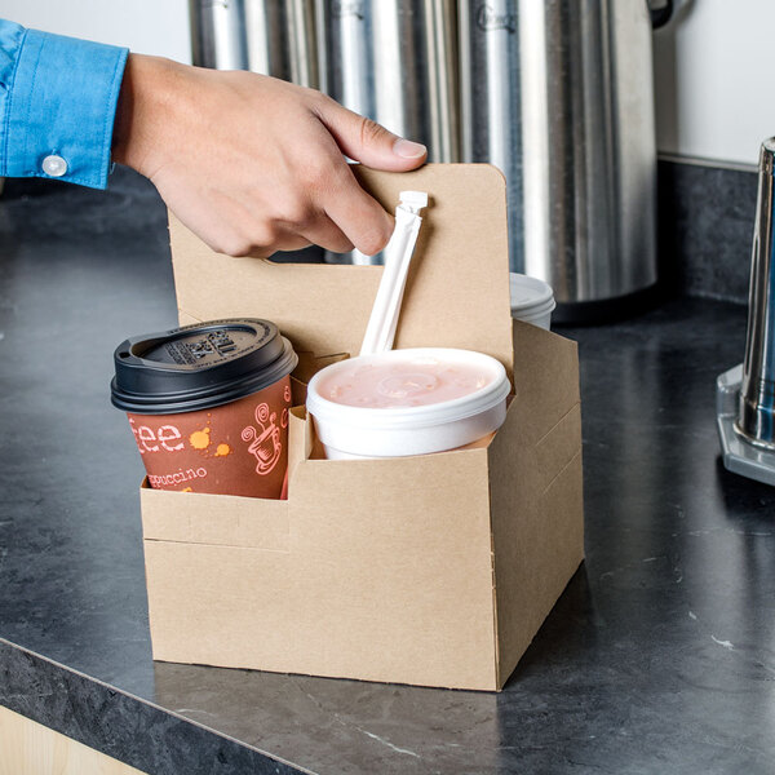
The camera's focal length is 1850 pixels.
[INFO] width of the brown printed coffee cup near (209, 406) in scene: 92mm
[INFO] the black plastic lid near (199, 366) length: 90mm
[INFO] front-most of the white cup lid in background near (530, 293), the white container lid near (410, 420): the white container lid
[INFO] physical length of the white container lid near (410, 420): 91mm
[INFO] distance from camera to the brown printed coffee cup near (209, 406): 888mm
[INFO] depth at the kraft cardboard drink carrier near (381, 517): 866mm
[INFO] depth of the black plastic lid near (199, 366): 891mm
